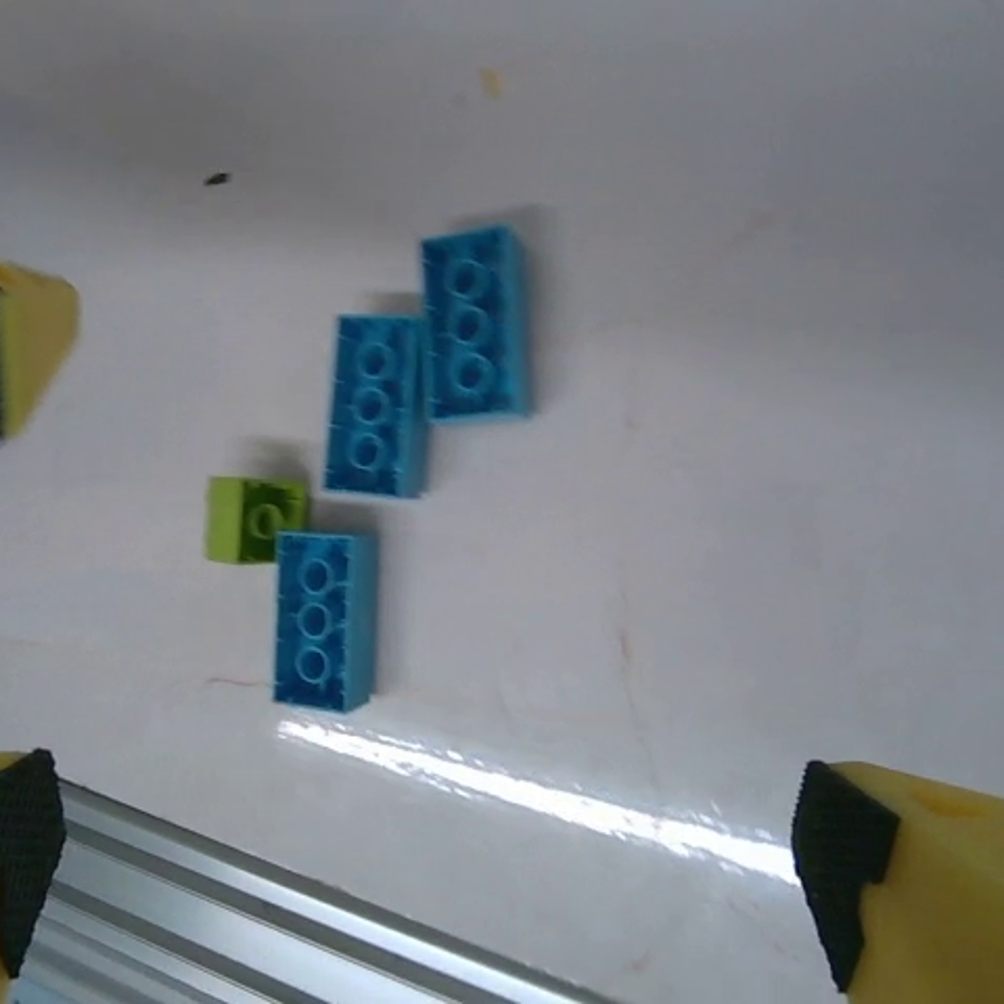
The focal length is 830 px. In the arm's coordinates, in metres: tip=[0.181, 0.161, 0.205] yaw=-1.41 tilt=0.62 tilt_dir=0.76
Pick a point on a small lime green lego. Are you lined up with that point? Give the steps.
Small lime green lego: at (249, 511)
Spot straight below the gripper: (643, 619)
Error right in the image ≈ -0.138 m
Error up in the image ≈ 0.037 m
Image right, in the arm's axes = (cos(yaw), sin(yaw)) = (cos(-1.41), sin(-1.41)) = (0.160, -0.987)
Image up, in the arm's axes = (-sin(yaw), cos(yaw)) = (0.987, 0.160)
Move = error right * image right + error up * image up = -0.138 * (0.160, -0.987) + 0.037 * (0.987, 0.160) = (0.014, 0.142) m
Target = tip + move = (0.181, 0.161) + (0.014, 0.142) = (0.195, 0.303) m
Length of the move = sqrt(0.014^2 + 0.142^2) = 0.143 m
Lined up (within 0.02 m)? 0.143 >= 0.02, so no
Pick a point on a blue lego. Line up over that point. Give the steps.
Blue lego: at (477, 377)
Spot straight below the gripper: (643, 619)
Error right in the image ≈ -0.051 m
Error up in the image ≈ 0.081 m
Image right, in the arm's axes = (cos(yaw), sin(yaw)) = (cos(-1.41), sin(-1.41)) = (0.160, -0.987)
Image up, in the arm's axes = (-sin(yaw), cos(yaw)) = (0.987, 0.160)
Move = error right * image right + error up * image up = -0.051 * (0.160, -0.987) + 0.081 * (0.987, 0.160) = (0.072, 0.063) m
Target = tip + move = (0.181, 0.161) + (0.072, 0.063) = (0.253, 0.224) m
Length of the move = sqrt(0.072^2 + 0.063^2) = 0.096 m
Already lined up (within 0.02 m)? 0.096 >= 0.02, so no
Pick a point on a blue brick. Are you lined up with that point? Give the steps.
Blue brick: at (325, 569)
Spot straight below the gripper: (643, 619)
Error right in the image ≈ -0.113 m
Error up in the image ≈ 0.015 m
Image right, in the arm's axes = (cos(yaw), sin(yaw)) = (cos(-1.41), sin(-1.41)) = (0.160, -0.987)
Image up, in the arm's axes = (-sin(yaw), cos(yaw)) = (0.987, 0.160)
Move = error right * image right + error up * image up = -0.113 * (0.160, -0.987) + 0.015 * (0.987, 0.160) = (-0.003, 0.114) m
Target = tip + move = (0.181, 0.161) + (-0.003, 0.114) = (0.178, 0.275) m
Length of the move = sqrt((-0.003)^2 + 0.114^2) = 0.114 m
Lined up (within 0.02 m)? 0.114 >= 0.02, so no
